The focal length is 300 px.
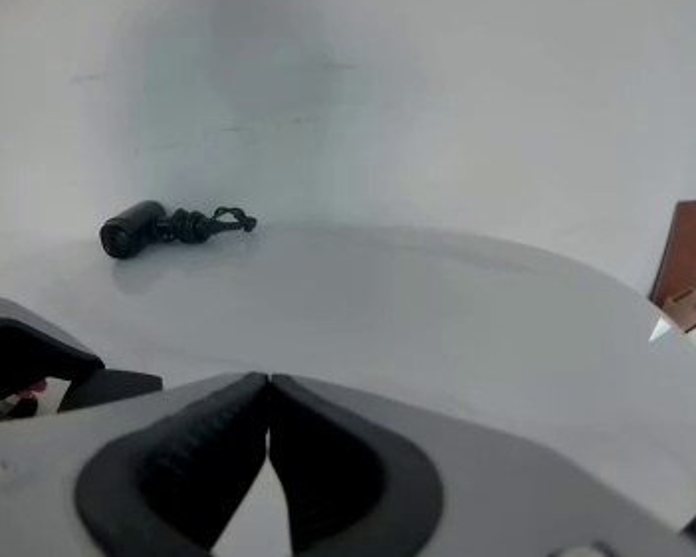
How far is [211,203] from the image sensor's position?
1.589 feet

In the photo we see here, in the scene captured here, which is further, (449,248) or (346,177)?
(346,177)

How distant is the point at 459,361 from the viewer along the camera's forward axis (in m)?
0.248

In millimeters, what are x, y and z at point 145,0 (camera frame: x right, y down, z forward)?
(-310, -456, 287)

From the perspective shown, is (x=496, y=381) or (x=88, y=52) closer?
(x=496, y=381)

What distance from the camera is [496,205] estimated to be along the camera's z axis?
0.606m

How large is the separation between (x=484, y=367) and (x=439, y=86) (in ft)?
1.535

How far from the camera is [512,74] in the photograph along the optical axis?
48.5 cm

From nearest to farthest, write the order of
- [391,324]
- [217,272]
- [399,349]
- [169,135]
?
[399,349] < [391,324] < [217,272] < [169,135]

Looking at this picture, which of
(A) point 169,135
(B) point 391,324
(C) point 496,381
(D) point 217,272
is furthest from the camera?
(A) point 169,135

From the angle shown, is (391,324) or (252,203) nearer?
(391,324)

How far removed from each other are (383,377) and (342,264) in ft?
0.622

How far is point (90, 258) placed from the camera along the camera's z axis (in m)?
0.392

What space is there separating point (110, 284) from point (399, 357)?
1.227ft

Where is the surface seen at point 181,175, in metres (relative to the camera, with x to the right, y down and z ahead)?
(-0.289, -0.179, 0.449)

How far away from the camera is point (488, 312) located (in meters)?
0.303

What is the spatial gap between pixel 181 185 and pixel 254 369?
1.289ft

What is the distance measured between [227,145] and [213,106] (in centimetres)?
7.3

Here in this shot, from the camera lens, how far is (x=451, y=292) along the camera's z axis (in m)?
0.338

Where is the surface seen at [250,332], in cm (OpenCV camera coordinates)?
(-9.0, 5.3, 27.6)

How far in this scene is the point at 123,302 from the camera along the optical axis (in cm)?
29.8

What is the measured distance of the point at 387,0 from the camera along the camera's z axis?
15.11 inches

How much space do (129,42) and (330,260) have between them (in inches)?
19.68
